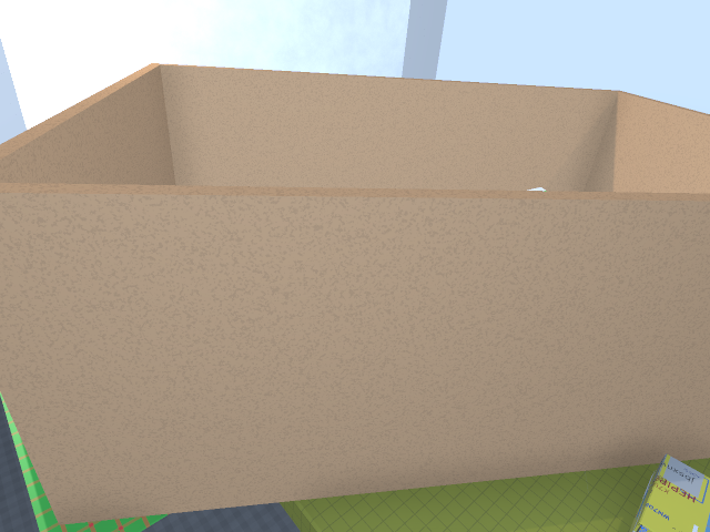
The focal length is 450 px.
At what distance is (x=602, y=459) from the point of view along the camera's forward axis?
0.340 m

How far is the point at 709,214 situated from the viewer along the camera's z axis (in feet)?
0.776

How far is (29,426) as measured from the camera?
238mm

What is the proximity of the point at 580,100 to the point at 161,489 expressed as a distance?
64.0 cm

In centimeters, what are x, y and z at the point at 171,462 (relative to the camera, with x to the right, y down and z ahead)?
(-10.9, 11.7, 26.8)

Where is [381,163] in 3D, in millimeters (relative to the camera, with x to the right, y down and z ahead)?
(35, -137, 602)

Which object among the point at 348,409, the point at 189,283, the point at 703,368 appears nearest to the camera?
the point at 189,283

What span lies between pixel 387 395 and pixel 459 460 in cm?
9.0

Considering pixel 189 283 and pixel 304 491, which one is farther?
pixel 304 491

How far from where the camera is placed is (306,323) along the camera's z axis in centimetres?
23.2

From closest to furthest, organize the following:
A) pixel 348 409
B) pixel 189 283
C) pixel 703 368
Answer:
1. pixel 189 283
2. pixel 348 409
3. pixel 703 368

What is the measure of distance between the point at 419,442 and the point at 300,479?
0.082 m

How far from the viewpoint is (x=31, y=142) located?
0.235 m

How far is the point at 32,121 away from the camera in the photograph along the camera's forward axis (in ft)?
2.280

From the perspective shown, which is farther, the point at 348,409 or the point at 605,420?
the point at 605,420

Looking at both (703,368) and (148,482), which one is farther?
(703,368)

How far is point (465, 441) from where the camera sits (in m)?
0.302

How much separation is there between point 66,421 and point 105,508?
0.258ft

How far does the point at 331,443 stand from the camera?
28.2cm

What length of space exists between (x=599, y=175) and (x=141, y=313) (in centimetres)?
63.6

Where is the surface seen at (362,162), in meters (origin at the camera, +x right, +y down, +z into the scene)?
(0.010, -0.137, 0.597)

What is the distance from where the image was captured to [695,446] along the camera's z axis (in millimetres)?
350

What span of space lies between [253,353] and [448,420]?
136mm
